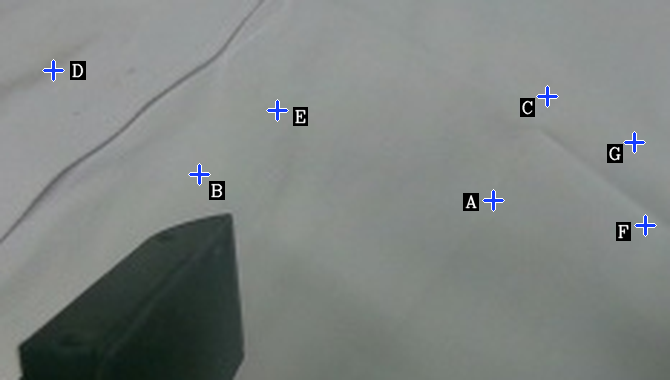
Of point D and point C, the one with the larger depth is point D.
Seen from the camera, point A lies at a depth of 5.1 inches.
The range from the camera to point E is 5.9 inches.
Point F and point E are 3.4 inches apart.
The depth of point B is 5.7 inches.
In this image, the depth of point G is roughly 5.1 inches.
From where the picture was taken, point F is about 4.7 inches away.
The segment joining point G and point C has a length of 0.9 inches.
